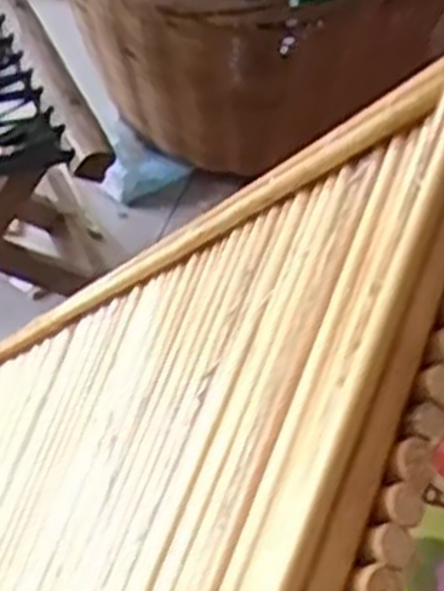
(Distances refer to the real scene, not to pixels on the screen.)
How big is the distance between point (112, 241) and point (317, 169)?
0.717m

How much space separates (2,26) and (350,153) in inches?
23.19

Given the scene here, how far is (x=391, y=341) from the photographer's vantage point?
0.193m

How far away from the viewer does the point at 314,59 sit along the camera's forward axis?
84.1cm

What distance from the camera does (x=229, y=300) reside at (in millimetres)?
294

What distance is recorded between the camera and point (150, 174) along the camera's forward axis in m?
0.988

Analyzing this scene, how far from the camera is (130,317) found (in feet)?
1.234

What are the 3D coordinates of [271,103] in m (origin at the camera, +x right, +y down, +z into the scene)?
(0.043, -0.167, 0.893)

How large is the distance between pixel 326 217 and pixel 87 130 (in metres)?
0.475

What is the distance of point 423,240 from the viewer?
0.202m

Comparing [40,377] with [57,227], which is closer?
[40,377]

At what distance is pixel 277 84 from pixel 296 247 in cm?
62.5

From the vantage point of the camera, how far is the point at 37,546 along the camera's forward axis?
1.083 ft

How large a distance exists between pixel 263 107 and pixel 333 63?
0.084 m

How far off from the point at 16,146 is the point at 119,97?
0.828 ft

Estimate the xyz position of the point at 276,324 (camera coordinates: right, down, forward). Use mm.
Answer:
(13, 7, 254)

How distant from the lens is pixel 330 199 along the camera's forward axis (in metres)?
0.270

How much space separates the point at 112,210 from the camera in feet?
3.237

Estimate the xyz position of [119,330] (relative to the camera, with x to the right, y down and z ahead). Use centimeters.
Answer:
(-3.8, 1.3, 38.1)
